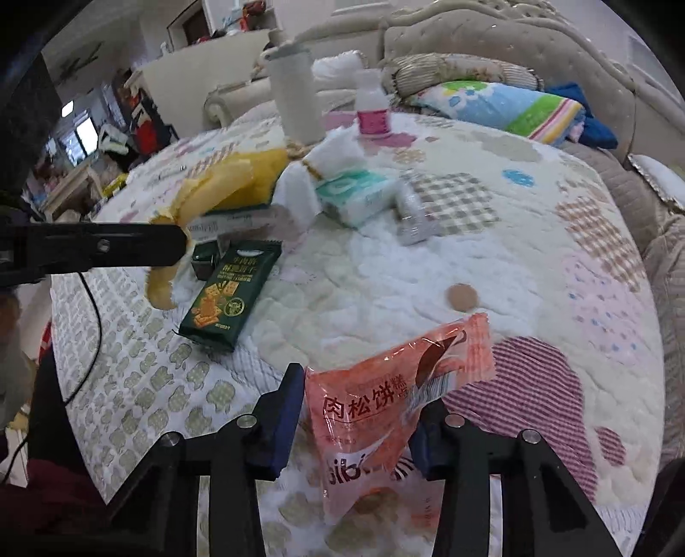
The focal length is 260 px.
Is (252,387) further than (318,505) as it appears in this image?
Yes

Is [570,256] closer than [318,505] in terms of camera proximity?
No

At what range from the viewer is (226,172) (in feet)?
0.30

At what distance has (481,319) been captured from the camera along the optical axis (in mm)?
96

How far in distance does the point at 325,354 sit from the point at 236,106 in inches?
70.61

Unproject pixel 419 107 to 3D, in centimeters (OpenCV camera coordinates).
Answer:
(26.9, -71.1, 73.0)

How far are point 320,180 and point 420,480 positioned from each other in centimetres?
20.5

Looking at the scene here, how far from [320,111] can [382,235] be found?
279mm

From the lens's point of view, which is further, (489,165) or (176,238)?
(489,165)

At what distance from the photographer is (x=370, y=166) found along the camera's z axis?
266 millimetres

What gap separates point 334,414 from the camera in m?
0.10

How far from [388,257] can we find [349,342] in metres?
0.07

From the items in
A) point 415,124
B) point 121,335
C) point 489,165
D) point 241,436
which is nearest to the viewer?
point 241,436

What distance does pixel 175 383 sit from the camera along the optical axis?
0.14m

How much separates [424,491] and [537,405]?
7.4 centimetres

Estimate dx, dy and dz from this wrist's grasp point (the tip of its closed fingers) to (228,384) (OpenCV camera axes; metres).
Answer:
(-0.070, 0.011, 0.011)

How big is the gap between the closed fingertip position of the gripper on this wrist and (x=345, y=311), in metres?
0.04

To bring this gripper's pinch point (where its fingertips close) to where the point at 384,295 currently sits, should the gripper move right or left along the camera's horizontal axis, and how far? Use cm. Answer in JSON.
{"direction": "right", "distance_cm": 2.3}

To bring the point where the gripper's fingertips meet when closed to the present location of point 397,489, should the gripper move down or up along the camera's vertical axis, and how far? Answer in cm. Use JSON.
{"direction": "down", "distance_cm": 4.7}

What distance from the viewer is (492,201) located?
0.21m

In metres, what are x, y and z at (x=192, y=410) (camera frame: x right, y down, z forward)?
(-0.092, 0.064, 0.132)

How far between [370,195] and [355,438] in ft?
0.55

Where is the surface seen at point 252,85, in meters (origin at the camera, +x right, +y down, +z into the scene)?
(-0.630, -1.491, 1.256)

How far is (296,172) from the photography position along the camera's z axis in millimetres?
176

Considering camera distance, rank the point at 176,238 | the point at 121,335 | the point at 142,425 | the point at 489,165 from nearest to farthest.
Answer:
the point at 176,238 → the point at 142,425 → the point at 121,335 → the point at 489,165

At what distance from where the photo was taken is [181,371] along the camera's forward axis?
0.15 meters

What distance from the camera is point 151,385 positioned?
145mm
